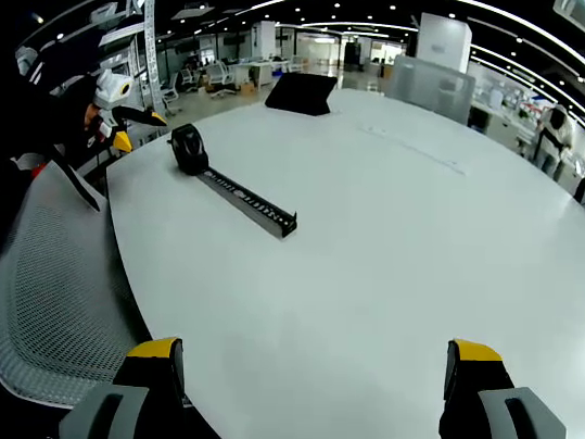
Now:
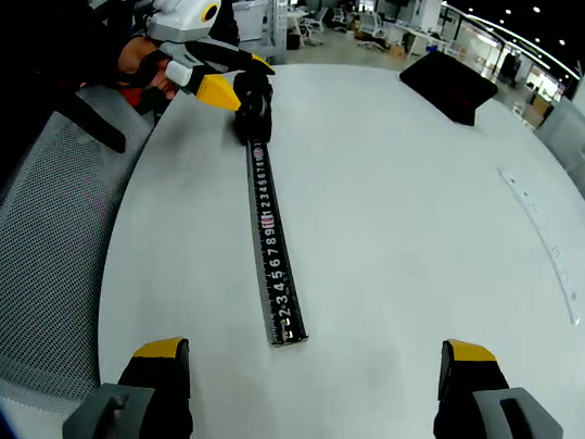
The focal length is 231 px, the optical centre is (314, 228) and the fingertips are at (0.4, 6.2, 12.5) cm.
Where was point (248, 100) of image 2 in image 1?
[188, 144]
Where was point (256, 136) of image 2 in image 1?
[199, 168]
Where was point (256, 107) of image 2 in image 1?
[195, 146]
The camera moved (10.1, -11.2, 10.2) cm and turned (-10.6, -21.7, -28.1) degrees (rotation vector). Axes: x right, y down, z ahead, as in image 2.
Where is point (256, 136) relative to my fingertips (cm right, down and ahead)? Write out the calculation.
Match in image 1: (199, 168)
Lens distortion: significant, but it mostly cancels in the depth
Without the rotation = (199, 168) rotated by (10.6, 21.7, 28.1) degrees = (337, 100)
Disparity in x = 337 − 256 = 81 px
Pixels from centre = 337 − 314 = 23 px
Depth = (focal length × move right − pixels from centre × move ahead) ÷ disparity = (231 × 10.1 − 23 × 10.2) ÷ 81 = (2333.1 − 234.6) ÷ 81 = 2098.5 ÷ 81 = 25.9 cm
Right of the camera ≈ -7.0 cm
Down from the camera ≈ -11.3 cm
Offset = (right, down, depth) − fingertips = (-7.0, -11.3, 25.9) − (0.4, 6.2, 12.5) = (-7.4, -17.5, 13.4) cm
Between the fingers? no
